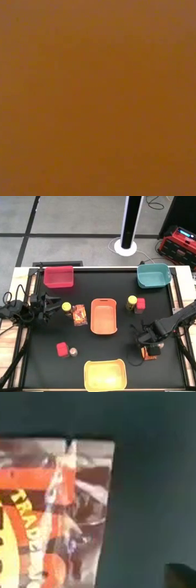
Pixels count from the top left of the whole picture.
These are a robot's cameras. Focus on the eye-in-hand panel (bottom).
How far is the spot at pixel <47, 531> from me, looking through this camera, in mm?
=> 145mm
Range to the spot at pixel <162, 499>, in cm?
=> 15.3cm
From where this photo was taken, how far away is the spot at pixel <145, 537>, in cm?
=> 15.7cm
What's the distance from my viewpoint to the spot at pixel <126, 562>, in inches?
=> 6.2in
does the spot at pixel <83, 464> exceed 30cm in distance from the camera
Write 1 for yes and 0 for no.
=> 0
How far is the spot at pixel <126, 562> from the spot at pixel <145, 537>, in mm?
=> 12mm
